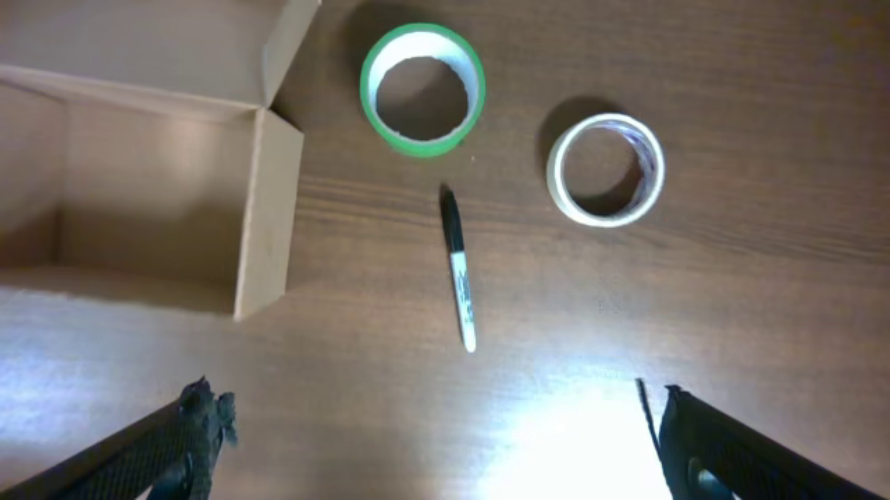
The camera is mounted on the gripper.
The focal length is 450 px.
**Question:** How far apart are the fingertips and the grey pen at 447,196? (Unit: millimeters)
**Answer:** 291

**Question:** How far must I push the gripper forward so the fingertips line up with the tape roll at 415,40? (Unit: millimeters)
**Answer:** 296

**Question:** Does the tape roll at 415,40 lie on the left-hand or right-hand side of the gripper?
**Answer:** left

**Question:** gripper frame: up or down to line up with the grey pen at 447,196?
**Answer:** down

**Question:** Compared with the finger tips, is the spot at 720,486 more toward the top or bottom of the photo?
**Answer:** bottom

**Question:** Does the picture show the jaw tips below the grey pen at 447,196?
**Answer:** yes

